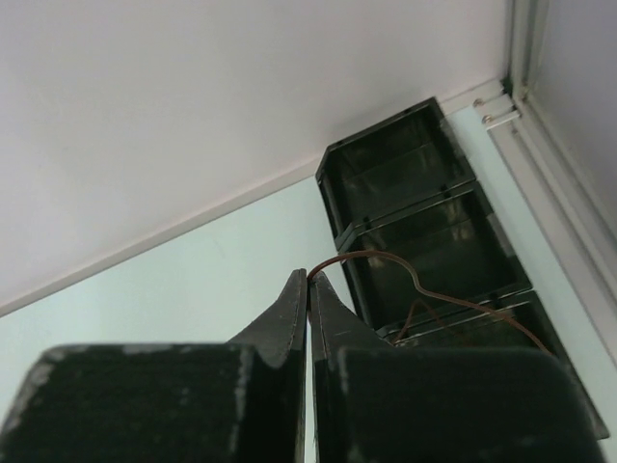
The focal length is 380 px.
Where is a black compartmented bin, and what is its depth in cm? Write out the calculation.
Position in the image: (401, 161)
Opposite edges: (324, 202), (449, 138)
Size in pixels = √((449 − 324)² + (202 − 138)²) = 140 px
True size ≈ 17.1 cm
Depth = focal length × true size ÷ size in pixels = 380 × 17.1 ÷ 140 = 46.4 cm
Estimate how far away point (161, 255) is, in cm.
65.1
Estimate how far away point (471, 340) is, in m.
0.35
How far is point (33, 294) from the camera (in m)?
0.77
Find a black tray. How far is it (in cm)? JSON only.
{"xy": [478, 330], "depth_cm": 34.9}
